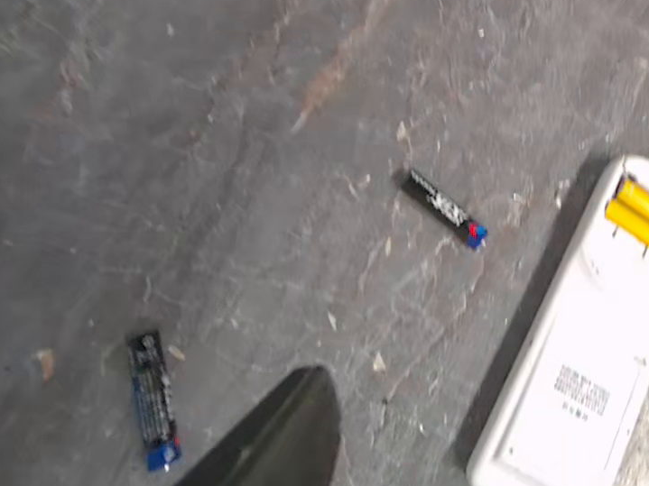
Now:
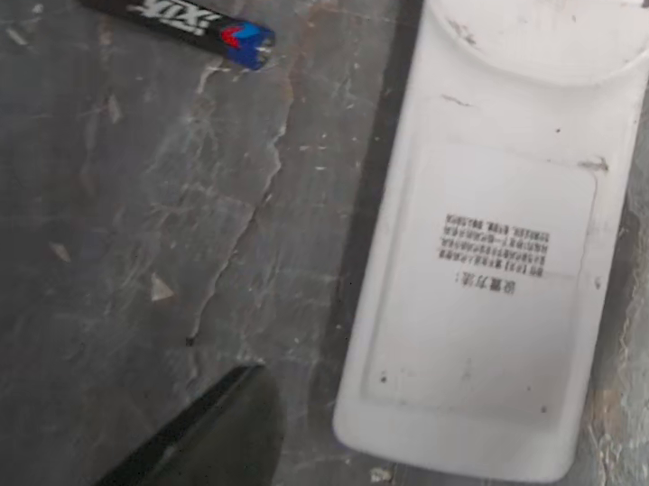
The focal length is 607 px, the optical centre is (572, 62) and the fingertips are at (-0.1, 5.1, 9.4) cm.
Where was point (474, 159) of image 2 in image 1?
[581, 337]
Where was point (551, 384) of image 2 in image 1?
out of view
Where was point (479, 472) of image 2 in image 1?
out of view
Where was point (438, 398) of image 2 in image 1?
[535, 474]
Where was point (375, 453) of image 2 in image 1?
out of view
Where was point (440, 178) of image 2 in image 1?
[563, 342]
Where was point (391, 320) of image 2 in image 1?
[520, 417]
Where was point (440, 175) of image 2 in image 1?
[563, 341]
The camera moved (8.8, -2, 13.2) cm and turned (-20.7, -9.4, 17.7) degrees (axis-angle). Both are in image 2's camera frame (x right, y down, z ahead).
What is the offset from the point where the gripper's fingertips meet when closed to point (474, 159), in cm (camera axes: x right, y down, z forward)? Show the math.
Match in image 1: (581, 337)
Lens distortion: small
With the camera's turn undone = (581, 337) rotated by (20.7, 9.4, -17.7) degrees = (722, 78)
Shift in x = 722 - 474 = 248 px
Pixels from centre = 722 - 572 = 150 px
Depth = (focal length * move right - pixels from centre * move ahead) / shift = (607 * 8.8 - 150 * 13.2) / 248 = (5341.6 - 1980) / 248 = 3361.6 / 248 = 13.6 cm
Right of the camera ≈ -2.2 cm
Down from the camera ≈ 2.0 cm
From the fingertips = (right, down, depth) - fingertips = (-2.2, 2.0, 13.6) - (-0.1, 5.1, 9.4) = (-2.1, -3.1, 4.2) cm
Between the fingers? no
